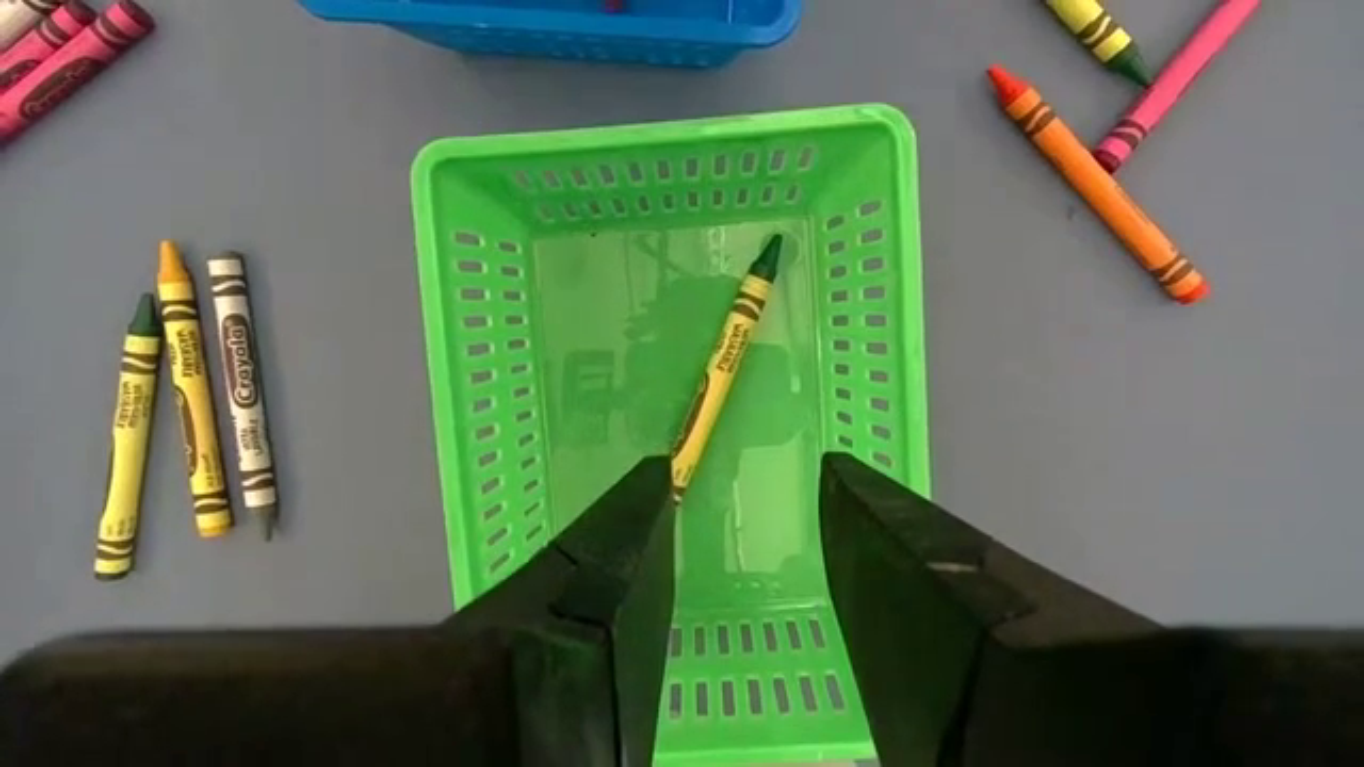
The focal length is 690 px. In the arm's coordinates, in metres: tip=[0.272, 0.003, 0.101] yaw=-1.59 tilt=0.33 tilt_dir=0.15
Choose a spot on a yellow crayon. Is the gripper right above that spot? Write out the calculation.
Yellow crayon: at (719, 371)
Where the gripper would land: (734, 430)
Offset right in the image ~ -0.004 m
Offset up in the image ~ 0.018 m
Image right, in the arm's axes = (cos(yaw), sin(yaw)) = (cos(-1.59), sin(-1.59)) = (-0.019, -1.000)
Image up, in the arm's axes = (-sin(yaw), cos(yaw)) = (1.000, -0.019)
Move = offset right * image right + offset up * image up = -0.004 * (-0.019, -1.000) + 0.018 * (1.000, -0.019) = (0.018, 0.004) m
Goal = tip + move = (0.272, 0.003) + (0.018, 0.004) = (0.290, 0.007) m
Distance to move = sqrt(0.018**2 + 0.004**2) = 0.018 m
Lined up (within 0.02 m)? 0.018 < 0.02, so yes
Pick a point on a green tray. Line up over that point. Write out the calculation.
Green tray: at (459, 384)
Where the gripper would land: (734, 430)
Offset right in the image ~ -0.065 m
Offset up in the image ~ 0.016 m
Image right, in the arm's axes = (cos(yaw), sin(yaw)) = (cos(-1.59), sin(-1.59)) = (-0.019, -1.000)
Image up, in the arm's axes = (-sin(yaw), cos(yaw)) = (1.000, -0.019)
Move = offset right * image right + offset up * image up = -0.065 * (-0.019, -1.000) + 0.016 * (1.000, -0.019) = (0.017, 0.065) m
Goal = tip + move = (0.272, 0.003) + (0.017, 0.065) = (0.289, 0.068) m
Distance to move = sqrt(0.017**2 + 0.065**2) = 0.067 m
Lined up before moving (within 0.02 m)? 0.067 >= 0.02, so no
